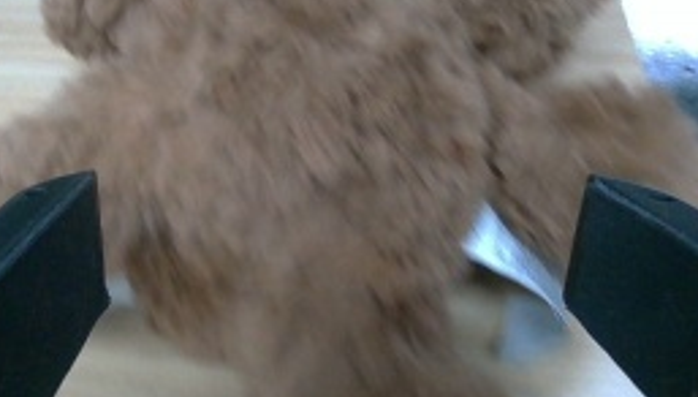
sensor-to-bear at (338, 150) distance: 184 millimeters
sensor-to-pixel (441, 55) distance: 211 millimeters
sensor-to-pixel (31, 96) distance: 308 millimeters
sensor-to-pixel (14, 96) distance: 309 millimeters
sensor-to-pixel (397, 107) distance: 195 millimeters
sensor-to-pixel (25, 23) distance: 354 millimeters
